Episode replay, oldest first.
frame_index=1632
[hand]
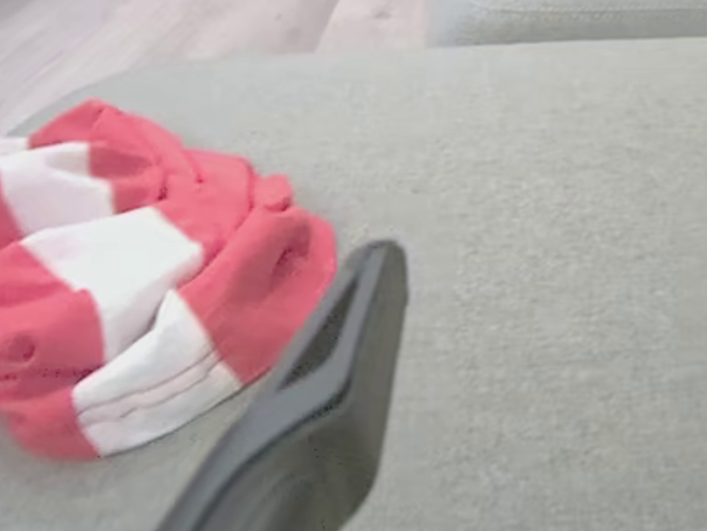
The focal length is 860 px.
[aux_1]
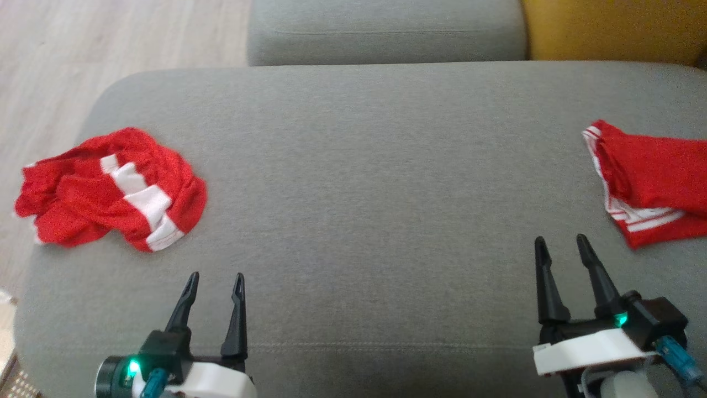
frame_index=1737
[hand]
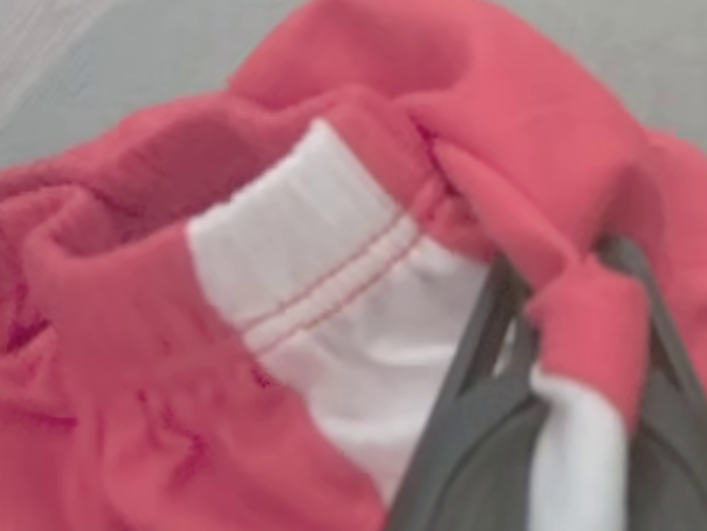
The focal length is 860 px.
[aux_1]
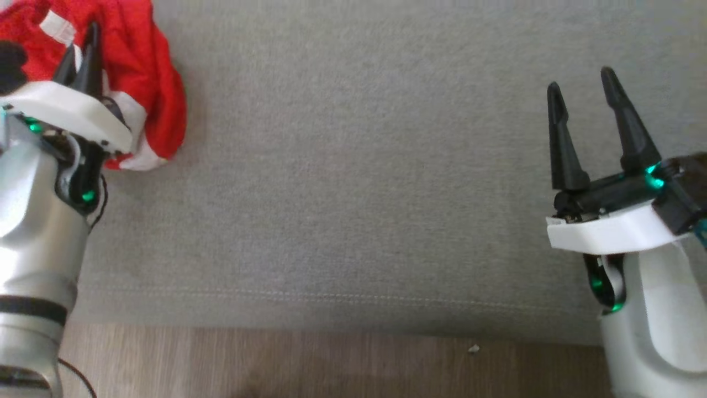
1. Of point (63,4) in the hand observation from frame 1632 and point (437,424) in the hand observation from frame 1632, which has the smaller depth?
Point (437,424) in the hand observation from frame 1632
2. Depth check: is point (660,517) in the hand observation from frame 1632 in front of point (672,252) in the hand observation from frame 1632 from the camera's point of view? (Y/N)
Y
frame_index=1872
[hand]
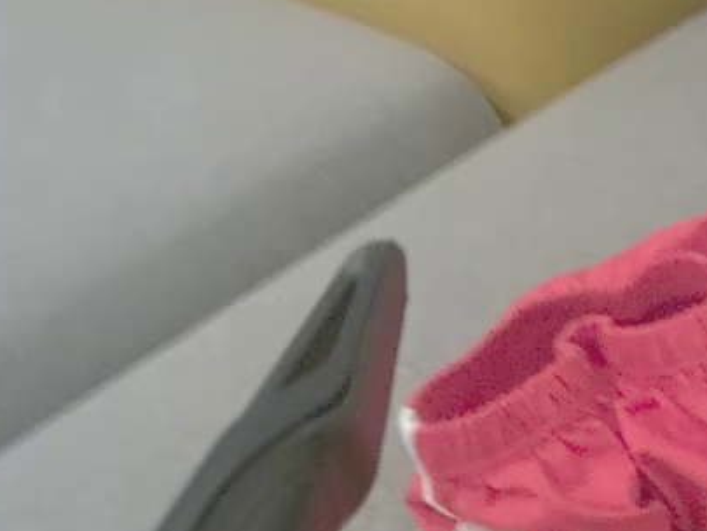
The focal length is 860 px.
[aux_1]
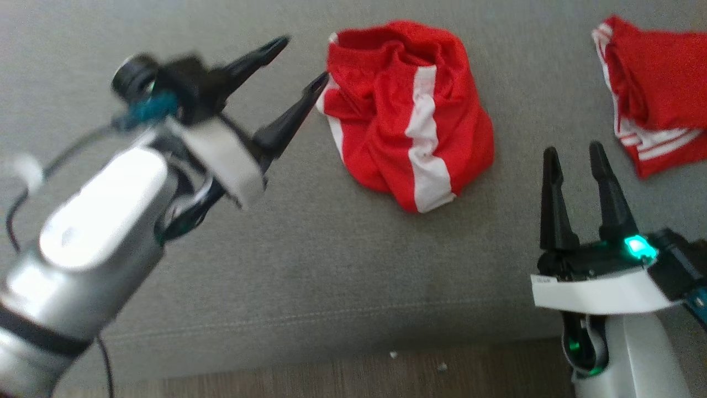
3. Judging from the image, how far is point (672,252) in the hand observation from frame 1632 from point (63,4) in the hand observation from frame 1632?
184.2 cm
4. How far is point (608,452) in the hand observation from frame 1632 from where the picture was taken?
25.3 cm
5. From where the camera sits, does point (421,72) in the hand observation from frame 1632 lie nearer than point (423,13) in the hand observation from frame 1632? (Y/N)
Y
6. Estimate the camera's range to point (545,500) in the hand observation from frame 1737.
7.0 cm
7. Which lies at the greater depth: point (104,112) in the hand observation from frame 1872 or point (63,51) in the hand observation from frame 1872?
Point (63,51) in the hand observation from frame 1872
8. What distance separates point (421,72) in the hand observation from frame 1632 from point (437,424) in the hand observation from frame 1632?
28.1 cm
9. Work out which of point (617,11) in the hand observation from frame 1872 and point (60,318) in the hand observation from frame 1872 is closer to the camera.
Point (60,318) in the hand observation from frame 1872
